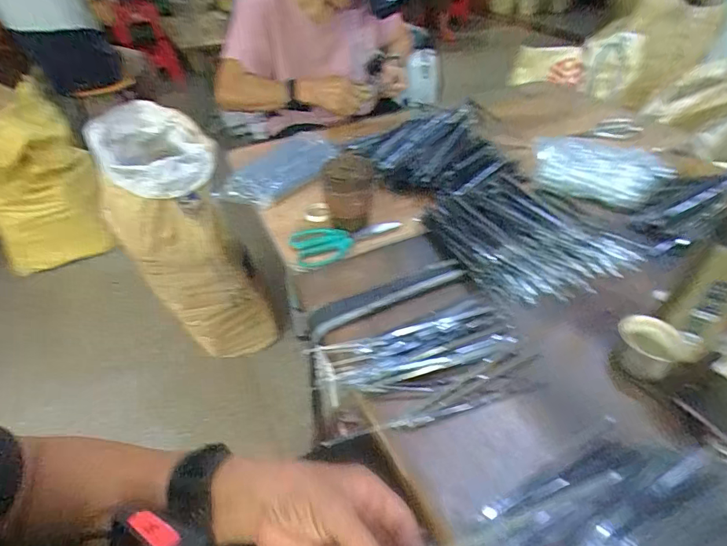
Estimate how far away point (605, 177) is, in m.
0.754
